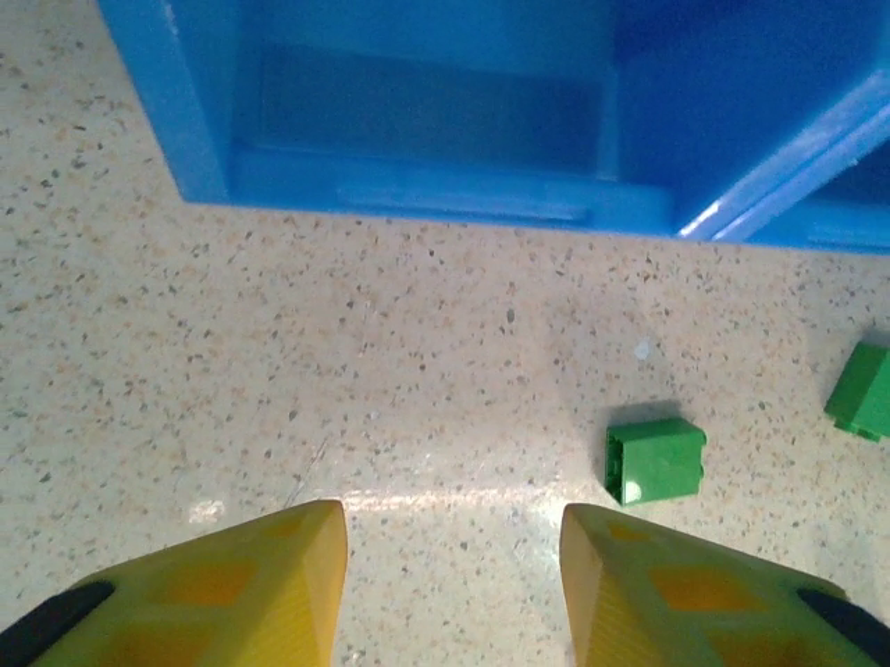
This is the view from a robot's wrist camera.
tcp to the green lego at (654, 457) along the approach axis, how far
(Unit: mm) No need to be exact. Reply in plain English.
The green lego at (654, 457) is 117mm ahead.
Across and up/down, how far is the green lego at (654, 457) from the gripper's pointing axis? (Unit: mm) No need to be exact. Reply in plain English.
Move the gripper 87mm to the right and 81mm down.
